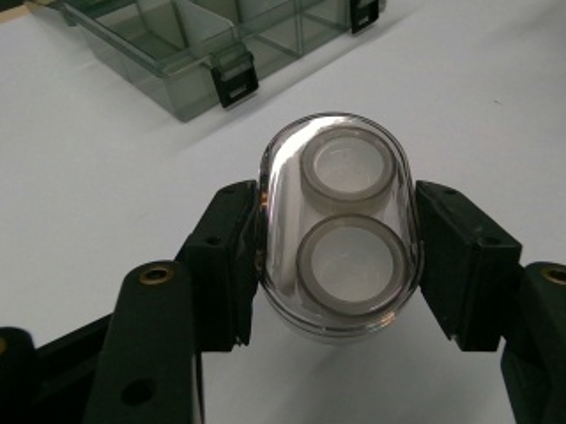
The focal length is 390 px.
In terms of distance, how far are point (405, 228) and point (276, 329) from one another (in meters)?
0.07

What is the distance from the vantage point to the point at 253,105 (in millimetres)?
237

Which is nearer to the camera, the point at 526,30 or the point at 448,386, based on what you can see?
the point at 448,386

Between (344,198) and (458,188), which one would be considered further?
(458,188)

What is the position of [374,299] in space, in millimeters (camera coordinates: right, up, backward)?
(20, -19, -81)

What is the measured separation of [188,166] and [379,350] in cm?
13.3

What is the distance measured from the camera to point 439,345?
0.13 metres

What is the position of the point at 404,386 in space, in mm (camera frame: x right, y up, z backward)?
(41, -58, -126)

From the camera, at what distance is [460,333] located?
78 mm

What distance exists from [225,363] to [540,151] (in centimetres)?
18.1

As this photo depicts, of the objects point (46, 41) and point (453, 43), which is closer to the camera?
point (453, 43)

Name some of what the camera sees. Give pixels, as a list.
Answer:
- clear oval plastic case (340,227)

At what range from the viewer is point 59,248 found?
0.18 m

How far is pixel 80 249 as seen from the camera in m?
0.18

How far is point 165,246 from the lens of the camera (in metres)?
0.17

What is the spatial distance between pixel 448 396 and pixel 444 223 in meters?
0.07

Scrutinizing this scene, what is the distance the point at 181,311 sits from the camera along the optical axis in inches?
2.44

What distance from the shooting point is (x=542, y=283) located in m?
0.06
